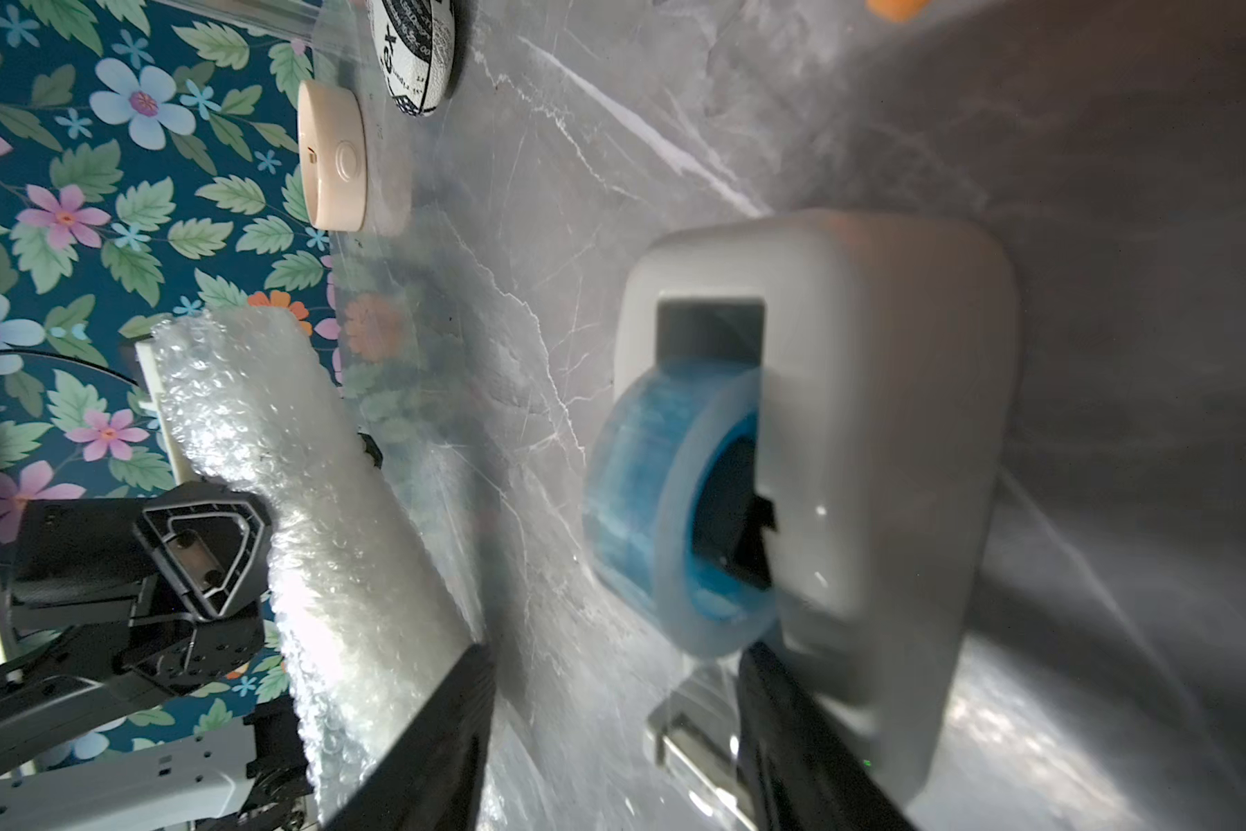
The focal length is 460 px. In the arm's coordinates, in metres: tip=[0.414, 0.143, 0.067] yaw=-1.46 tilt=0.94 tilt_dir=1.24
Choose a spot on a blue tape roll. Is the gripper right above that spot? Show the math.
Blue tape roll: pixel (657, 503)
Going straight down, the gripper lands at: (761, 584)
Gap right in the picture ≈ 0.023 m (as if seen from straight overhead; perspective puts the point's pixel left of the landing spot)
Gap up in the picture ≈ 0.040 m
Picture right, in the arm's axes = (cos(yaw), sin(yaw)) = (cos(-1.46), sin(-1.46)) = (0.111, -0.994)
Picture up, in the arm's axes = (-sin(yaw), cos(yaw)) = (0.994, 0.111)
Move = gap right × picture right + gap up × picture up = 0.023 × (0.111, -0.994) + 0.040 × (0.994, 0.111) = (0.042, -0.018) m
New position = tip + move = (0.414, 0.143) + (0.042, -0.018) = (0.456, 0.125) m
Distance to move = √(0.042² + (-0.018)²) = 0.046 m
Lined up (within 0.02 m)? 0.046 ≥ 0.02, so no
